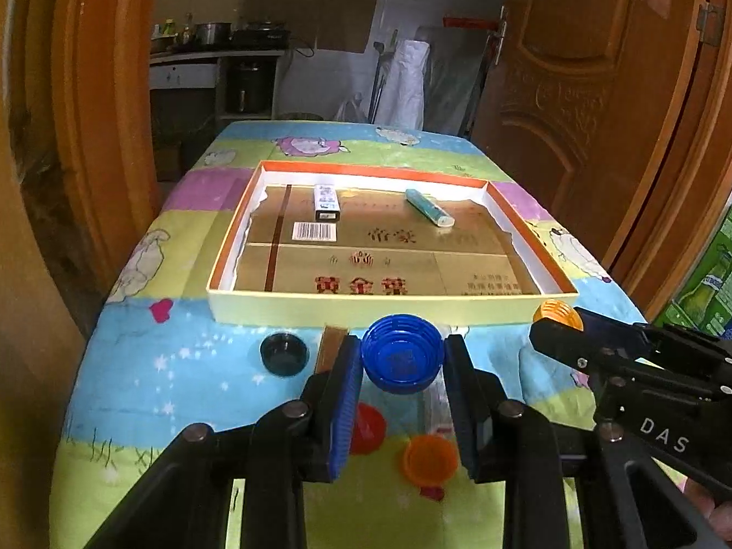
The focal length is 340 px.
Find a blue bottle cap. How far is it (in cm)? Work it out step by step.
Location: (403, 360)
Edge pixels: (402, 314), (402, 394)
Apparent size = 394 - 314 = 80 px
Physical size ≈ 3.0 cm
Distance from the camera = focal length * physical size / apparent size = 340 * 3.0 / 80 = 12.8 cm
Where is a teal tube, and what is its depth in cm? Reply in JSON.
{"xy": [429, 207], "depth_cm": 37.8}
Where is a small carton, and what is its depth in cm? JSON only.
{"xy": [326, 202], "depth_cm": 34.0}
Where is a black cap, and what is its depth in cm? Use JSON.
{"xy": [283, 353], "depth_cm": 19.8}
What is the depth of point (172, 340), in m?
0.188
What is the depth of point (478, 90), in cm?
126.4
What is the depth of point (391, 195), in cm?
42.1
